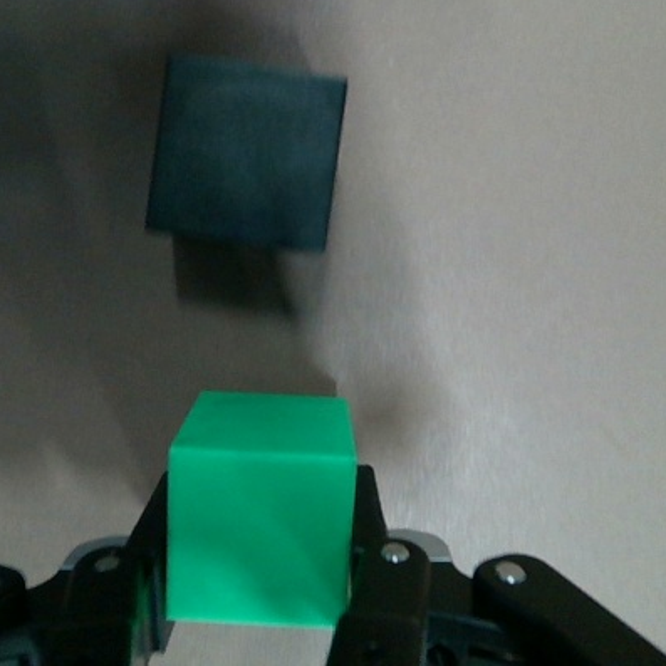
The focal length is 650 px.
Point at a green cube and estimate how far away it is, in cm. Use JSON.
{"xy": [262, 472], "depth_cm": 11.4}
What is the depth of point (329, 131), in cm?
12.3
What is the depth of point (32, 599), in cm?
11.2
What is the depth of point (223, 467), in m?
0.114
